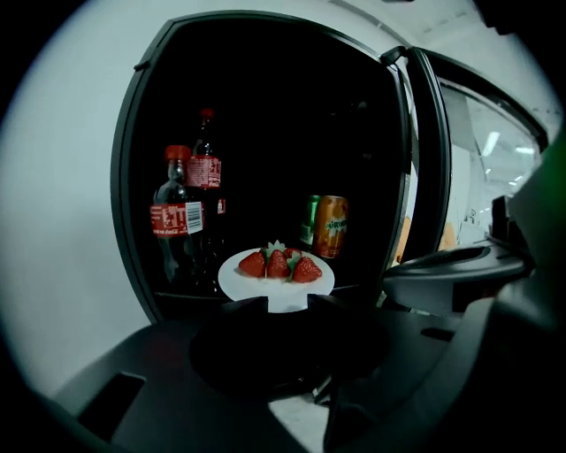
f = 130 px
- Checking: how far is the surface at [265, 264] from my camera right now? Reply in plain English.
- Around 6.5 inches.
